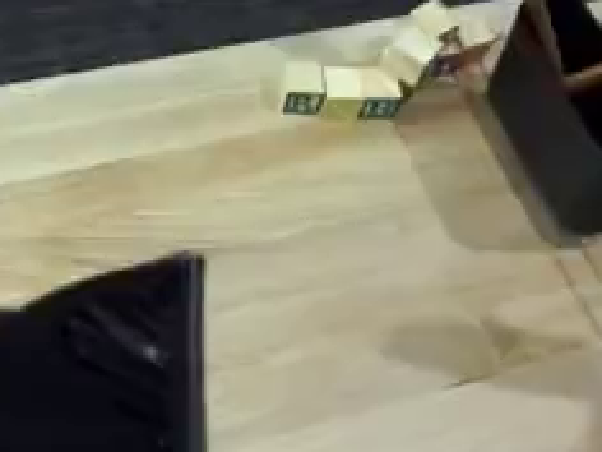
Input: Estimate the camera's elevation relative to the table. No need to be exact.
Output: It's 599 millimeters up.
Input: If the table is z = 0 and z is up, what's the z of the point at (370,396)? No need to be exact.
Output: It's 0 millimeters up.
